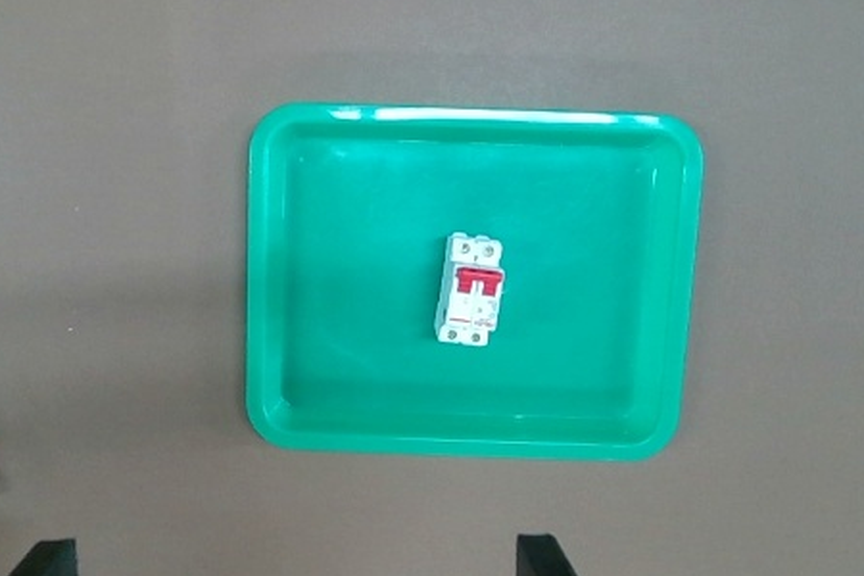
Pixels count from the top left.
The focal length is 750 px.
Before I pick it up, is the green tray wider than 68 centimetres? no
Estimate the camera's range to the green tray. Tell me briefly. The distance from the camera to the green tray is 58.9 centimetres.
